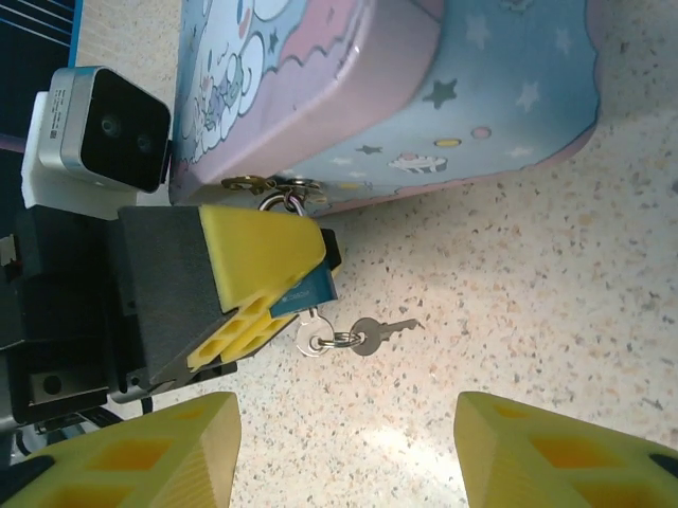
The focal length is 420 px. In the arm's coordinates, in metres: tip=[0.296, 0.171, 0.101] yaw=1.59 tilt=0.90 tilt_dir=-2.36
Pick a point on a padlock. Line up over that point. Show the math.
Padlock: at (320, 266)
Spot straight below the gripper: (501, 371)
Error right in the image ≈ -0.035 m
Error up in the image ≈ 0.040 m
Image right, in the arm's axes = (cos(yaw), sin(yaw)) = (cos(1.59), sin(1.59)) = (-0.019, 1.000)
Image up, in the arm's axes = (-sin(yaw), cos(yaw)) = (-1.000, -0.019)
Move = error right × image right + error up × image up = -0.035 × (-0.019, 1.000) + 0.040 × (-1.000, -0.019) = (-0.039, -0.036) m
New position = tip + move = (0.296, 0.171) + (-0.039, -0.036) = (0.257, 0.135) m
Distance to move = √((-0.039)² + (-0.036)²) = 0.053 m
Lined up before moving (within 0.02 m)? 0.053 ≥ 0.02, so no
